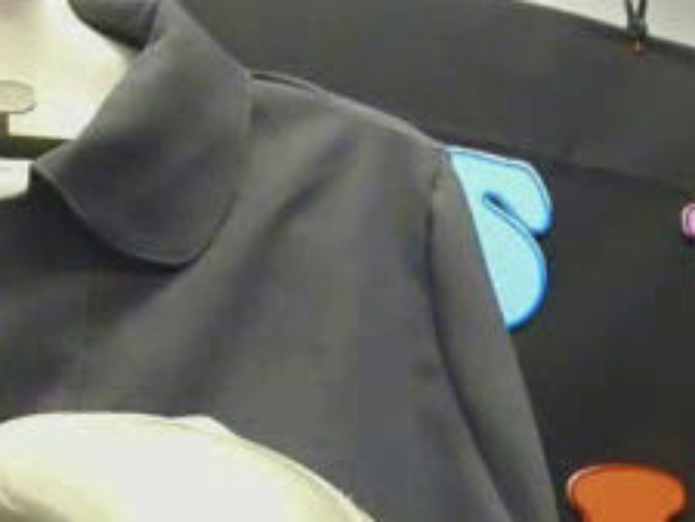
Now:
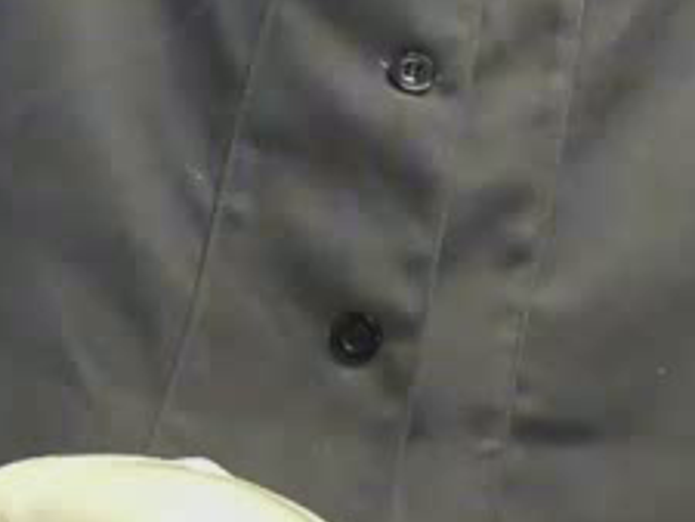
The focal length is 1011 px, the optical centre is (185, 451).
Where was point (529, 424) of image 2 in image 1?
out of view
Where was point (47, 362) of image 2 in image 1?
out of view
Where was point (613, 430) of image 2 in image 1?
out of view
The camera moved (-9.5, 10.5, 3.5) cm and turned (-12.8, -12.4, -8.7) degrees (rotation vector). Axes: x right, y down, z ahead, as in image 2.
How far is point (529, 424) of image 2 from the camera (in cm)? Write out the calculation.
Same point in image 1: out of view, so can't triangulate
Depth ≈ 29.3 cm
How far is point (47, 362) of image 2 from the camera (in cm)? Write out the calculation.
Same point in image 1: out of view, so can't triangulate
Depth ≈ 29.0 cm
